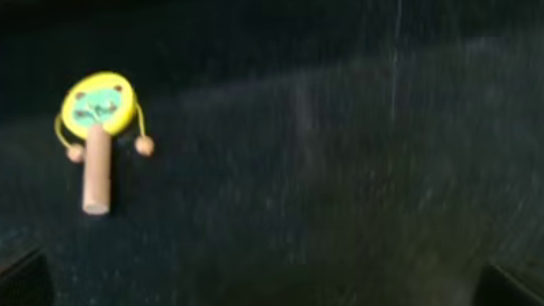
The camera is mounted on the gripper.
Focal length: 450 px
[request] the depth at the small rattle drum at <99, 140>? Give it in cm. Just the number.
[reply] 28.2
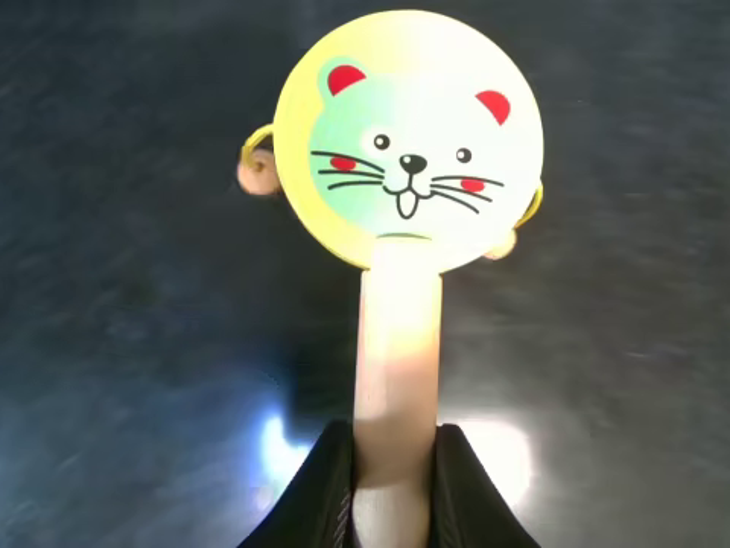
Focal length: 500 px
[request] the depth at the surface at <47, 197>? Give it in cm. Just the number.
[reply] 20.2
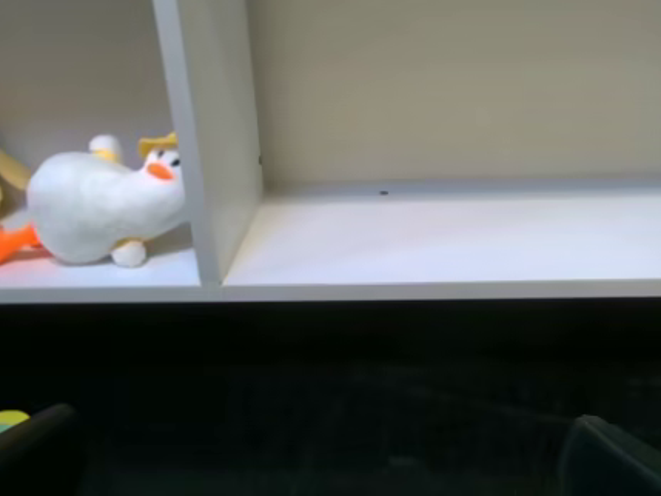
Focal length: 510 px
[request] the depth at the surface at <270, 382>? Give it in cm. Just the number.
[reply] 35.4
